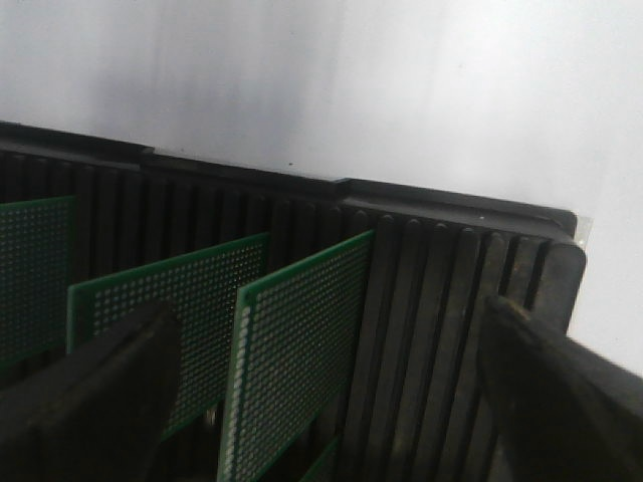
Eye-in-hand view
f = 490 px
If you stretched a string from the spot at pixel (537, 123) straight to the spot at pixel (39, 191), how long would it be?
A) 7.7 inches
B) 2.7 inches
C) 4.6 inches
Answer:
A)
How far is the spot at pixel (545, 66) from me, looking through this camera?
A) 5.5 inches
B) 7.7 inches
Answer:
B)
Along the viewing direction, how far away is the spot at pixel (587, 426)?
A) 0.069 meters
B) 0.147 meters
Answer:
A)
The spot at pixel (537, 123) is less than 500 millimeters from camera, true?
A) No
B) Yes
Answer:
B)
